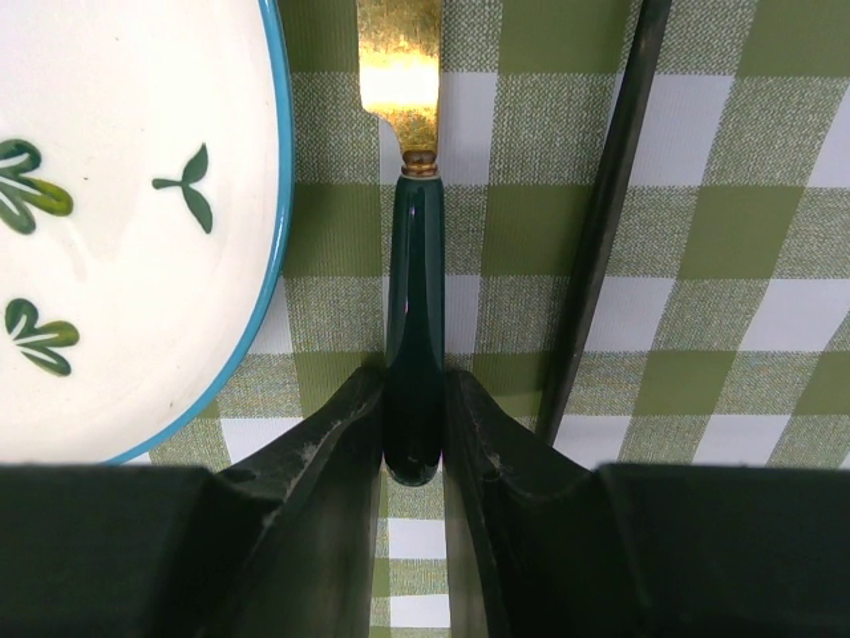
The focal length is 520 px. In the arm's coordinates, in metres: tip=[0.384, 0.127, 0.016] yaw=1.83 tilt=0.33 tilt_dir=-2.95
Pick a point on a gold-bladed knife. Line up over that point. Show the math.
Gold-bladed knife: at (415, 307)
Spot straight below the gripper: (412, 380)
Error right in the image ≈ 0.001 m
Error up in the image ≈ 0.034 m
Image right, in the arm's axes = (cos(yaw), sin(yaw)) = (cos(1.83), sin(1.83)) = (-0.256, 0.967)
Image up, in the arm's axes = (-sin(yaw), cos(yaw)) = (-0.967, -0.256)
Move = error right × image right + error up × image up = 0.001 × (-0.256, 0.967) + 0.034 × (-0.967, -0.256) = (-0.033, -0.008) m
Goal = tip + move = (0.384, 0.127) + (-0.033, -0.008) = (0.351, 0.119) m
Length of the move = √((-0.033)² + (-0.008)²) = 0.034 m
Lined up before moving (within 0.02 m)? 0.034 ≥ 0.02, so no
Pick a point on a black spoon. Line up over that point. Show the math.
Black spoon: at (604, 226)
Spot straight below the gripper: (412, 380)
Error right in the image ≈ 0.044 m
Error up in the image ≈ 0.049 m
Image right, in the arm's axes = (cos(yaw), sin(yaw)) = (cos(1.83), sin(1.83)) = (-0.256, 0.967)
Image up, in the arm's axes = (-sin(yaw), cos(yaw)) = (-0.967, -0.256)
Move = error right × image right + error up × image up = 0.044 × (-0.256, 0.967) + 0.049 × (-0.967, -0.256) = (-0.059, 0.030) m
Goal = tip + move = (0.384, 0.127) + (-0.059, 0.030) = (0.325, 0.157) m
Length of the move = √((-0.059)² + 0.030²) = 0.066 m
Lined up before moving (within 0.02 m)? 0.066 ≥ 0.02, so no
